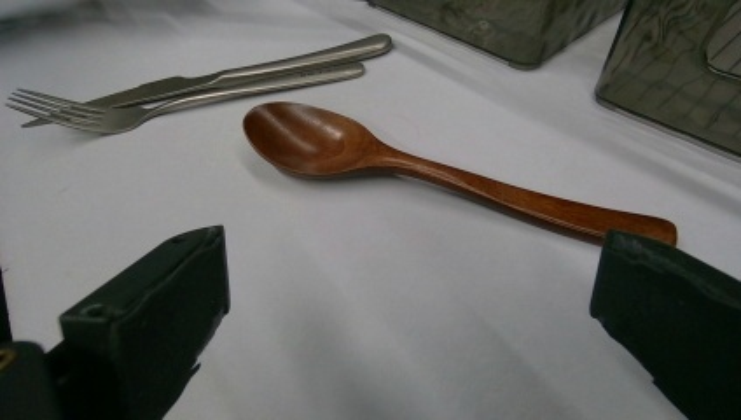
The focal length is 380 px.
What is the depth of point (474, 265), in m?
0.14
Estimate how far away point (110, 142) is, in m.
0.21
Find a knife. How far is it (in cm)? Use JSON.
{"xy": [374, 46], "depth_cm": 23.1}
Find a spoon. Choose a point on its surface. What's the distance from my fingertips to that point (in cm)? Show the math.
Where the fingertips would meet: pixel (399, 239), depth: about 11.2 cm
Spoon: pixel (317, 144), depth: about 17.1 cm
Forward = object depth - fingertip depth = 17.1 - 11.2 = 5.9 cm
Right of the fingertips: about -3.2 cm
Down from the fingertips: about -3.8 cm
Straight-line distance = sqrt(forward^2 + right^2 + down^2) = sqrt(5.9^2 + (-3.2)^2 + (-3.8)^2) = 7.7 cm
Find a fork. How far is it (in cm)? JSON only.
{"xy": [103, 119], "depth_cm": 22.0}
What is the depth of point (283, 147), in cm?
17.2
